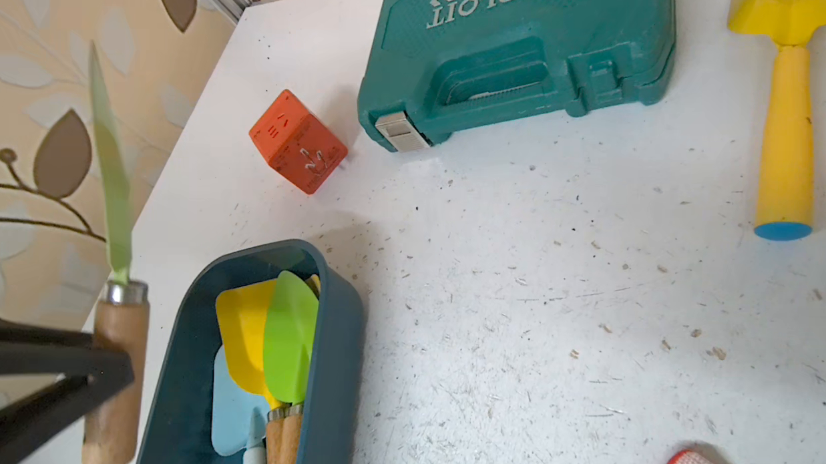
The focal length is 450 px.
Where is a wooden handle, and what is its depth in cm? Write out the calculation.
Position in the image: (782, 222)
Endpoints: (782, 239), (793, 45)
Apparent size = √((793 - 782)² + (239 - 45)²) = 194 px
Actual size ≈ 10.6 cm
Depth = focal length × actual size / apparent size = 450 × 10.6 / 194 = 24.6 cm
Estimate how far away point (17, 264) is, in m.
0.57
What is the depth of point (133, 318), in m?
0.23
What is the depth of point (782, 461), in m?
0.22
